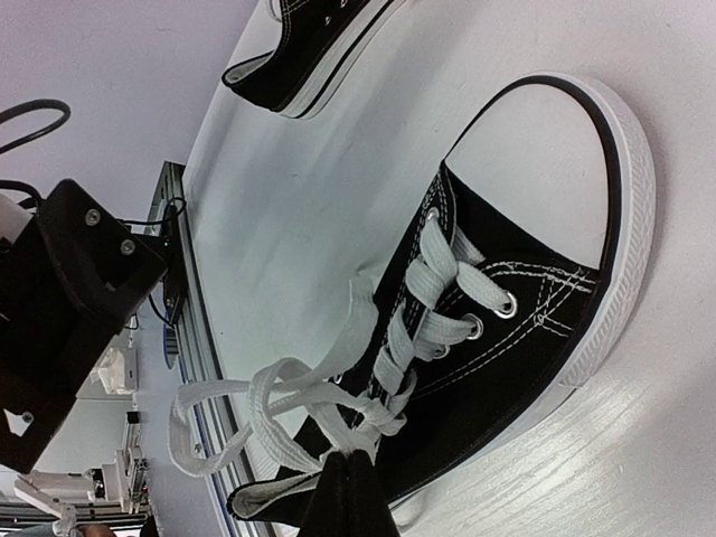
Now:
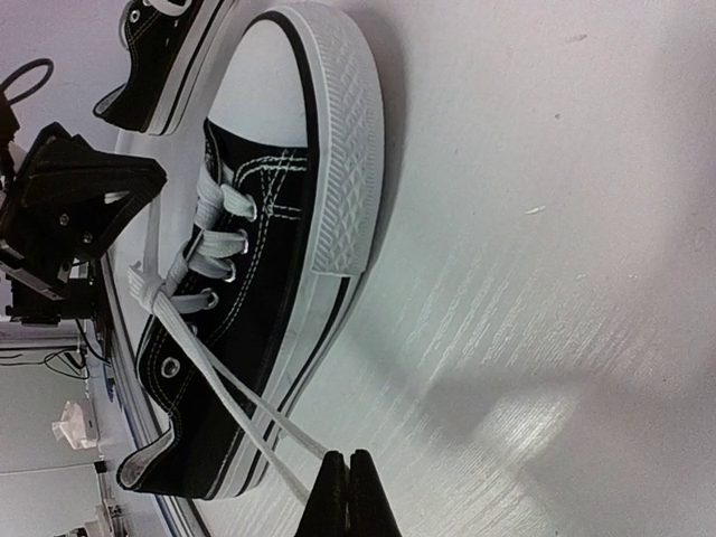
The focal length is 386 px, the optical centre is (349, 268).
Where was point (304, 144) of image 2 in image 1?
[597, 267]
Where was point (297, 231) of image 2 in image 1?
[560, 347]
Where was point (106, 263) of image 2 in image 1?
[184, 225]
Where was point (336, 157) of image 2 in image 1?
[621, 288]
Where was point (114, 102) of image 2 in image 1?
[252, 74]
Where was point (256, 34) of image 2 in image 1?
[549, 103]
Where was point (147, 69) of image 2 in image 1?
[296, 46]
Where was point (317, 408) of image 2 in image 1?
[483, 478]
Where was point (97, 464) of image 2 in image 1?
[130, 414]
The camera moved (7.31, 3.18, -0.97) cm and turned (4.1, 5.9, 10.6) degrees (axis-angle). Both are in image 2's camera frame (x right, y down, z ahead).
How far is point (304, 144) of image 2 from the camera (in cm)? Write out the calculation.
Match in image 1: (597, 267)
Lens distortion: too large to triangulate
Estimated depth ≈ 11.1 cm
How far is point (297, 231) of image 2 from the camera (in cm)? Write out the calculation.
Match in image 1: (560, 347)
Lens distortion: too large to triangulate
Estimated depth ≈ 11.7 cm
